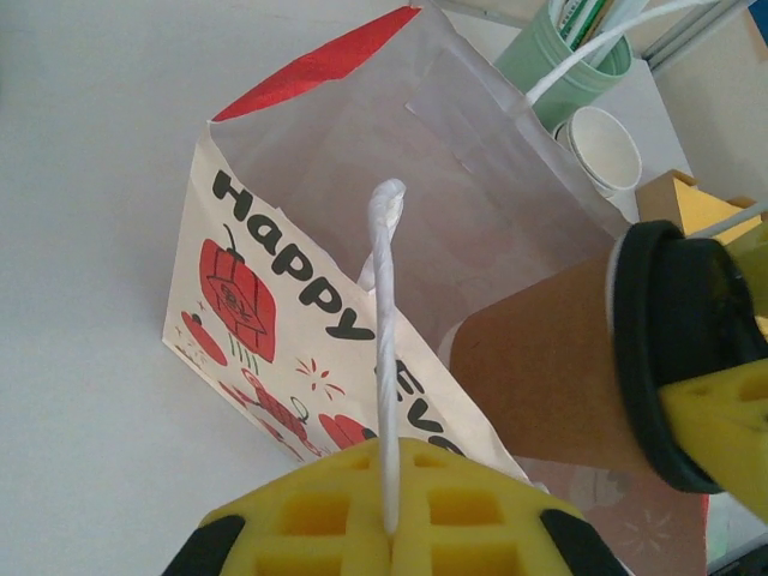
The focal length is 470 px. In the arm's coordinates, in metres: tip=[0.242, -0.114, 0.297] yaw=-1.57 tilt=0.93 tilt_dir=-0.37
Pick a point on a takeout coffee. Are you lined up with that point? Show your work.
Takeout coffee: pixel (546, 372)
Going straight down, the gripper lands at: (220, 478)
Offset right in the picture ~ 0.075 m
Offset up in the picture ~ 0.031 m
Picture right, in the arm's axes = (cos(yaw), sin(yaw)) = (cos(-1.57), sin(-1.57)) = (0.001, -1.000)
Picture up, in the arm's axes = (-sin(yaw), cos(yaw)) = (1.000, 0.001)
Move = offset right * picture right + offset up * picture up = 0.075 * (0.001, -1.000) + 0.031 * (1.000, 0.001) = (0.031, -0.075) m
Goal = tip + move = (0.242, -0.114) + (0.031, -0.075) = (0.273, -0.189) m
Length of the move = sqrt(0.031**2 + (-0.075)**2) = 0.081 m
Lined up (within 0.02 m)? 0.081 >= 0.02, so no
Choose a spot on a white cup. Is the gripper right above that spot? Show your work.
White cup: pixel (601, 150)
Going straight down, the gripper lands at: (220, 478)
Offset right in the picture ~ 0.283 m
Offset up in the picture ~ 0.276 m
Picture right, in the arm's axes = (cos(yaw), sin(yaw)) = (cos(-1.57), sin(-1.57)) = (0.001, -1.000)
Picture up, in the arm's axes = (-sin(yaw), cos(yaw)) = (1.000, 0.001)
Move = offset right * picture right + offset up * picture up = 0.283 * (0.001, -1.000) + 0.276 * (1.000, 0.001) = (0.276, -0.283) m
Goal = tip + move = (0.242, -0.114) + (0.276, -0.283) = (0.518, -0.397) m
Length of the move = sqrt(0.276**2 + (-0.283)**2) = 0.395 m
Lined up (within 0.02 m)? 0.395 >= 0.02, so no
